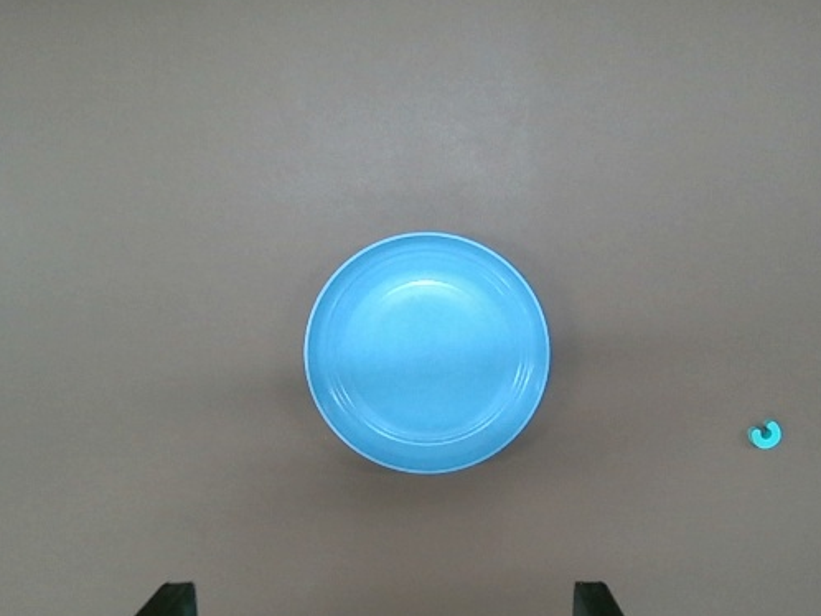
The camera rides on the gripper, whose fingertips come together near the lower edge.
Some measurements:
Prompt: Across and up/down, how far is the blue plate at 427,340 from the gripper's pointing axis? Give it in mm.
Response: Move the gripper 10 mm right and 42 mm up.

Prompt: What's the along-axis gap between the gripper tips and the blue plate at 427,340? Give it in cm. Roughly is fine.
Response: 37 cm more.

